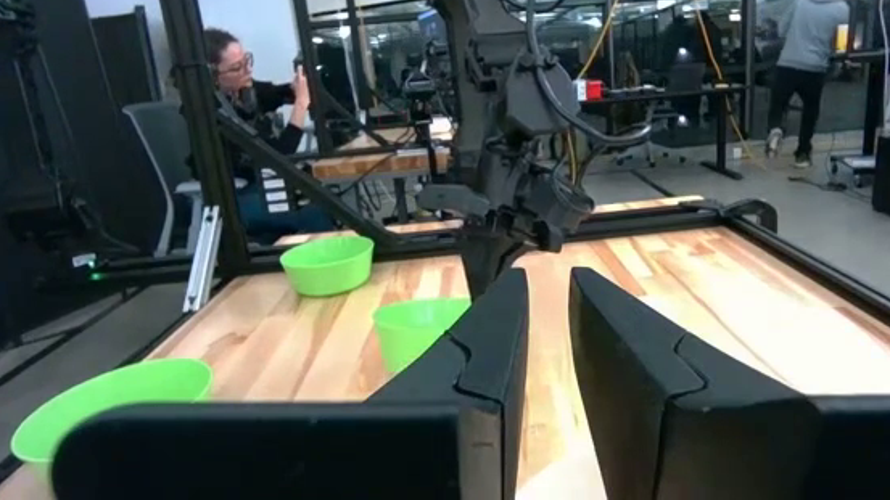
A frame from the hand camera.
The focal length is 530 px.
**Looking at the picture, what's the actual width of the green bowl at pixel [322, 267]?**
approximately 10.4 cm

**What's the z-distance of the green bowl at pixel [322, 267] from the camera?**
approximately 64.2 cm

